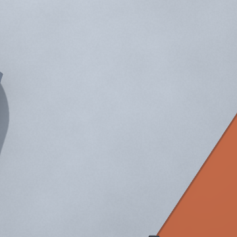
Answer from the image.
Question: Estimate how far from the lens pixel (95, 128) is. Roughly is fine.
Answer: Around 12 centimetres.

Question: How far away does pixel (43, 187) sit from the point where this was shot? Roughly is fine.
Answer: Around 12 centimetres.

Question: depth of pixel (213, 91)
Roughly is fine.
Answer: Around 13 centimetres.

